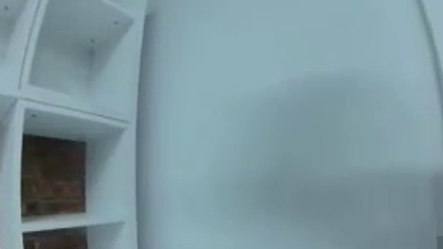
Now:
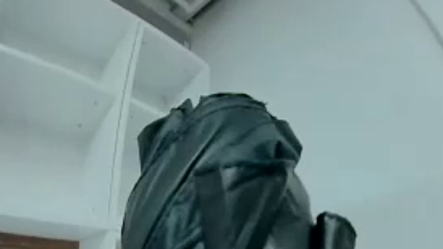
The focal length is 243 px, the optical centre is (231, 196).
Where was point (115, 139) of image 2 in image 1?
[36, 9]
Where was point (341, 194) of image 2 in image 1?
[271, 88]
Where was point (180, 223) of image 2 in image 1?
moved
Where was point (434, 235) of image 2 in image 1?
[357, 133]
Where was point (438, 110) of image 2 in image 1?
[381, 17]
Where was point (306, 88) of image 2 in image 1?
out of view
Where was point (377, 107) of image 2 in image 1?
[320, 7]
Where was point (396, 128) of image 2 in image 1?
[335, 28]
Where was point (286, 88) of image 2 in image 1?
out of view
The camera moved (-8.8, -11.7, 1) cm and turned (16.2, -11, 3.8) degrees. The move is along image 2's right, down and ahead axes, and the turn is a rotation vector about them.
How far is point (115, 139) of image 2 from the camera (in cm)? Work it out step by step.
In image 1: (36, 9)
Lens distortion: too large to triangulate
Depth ~ 52.2 cm
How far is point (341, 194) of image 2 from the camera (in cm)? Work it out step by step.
In image 1: (271, 88)
Lens distortion: too large to triangulate
Depth ~ 64.4 cm
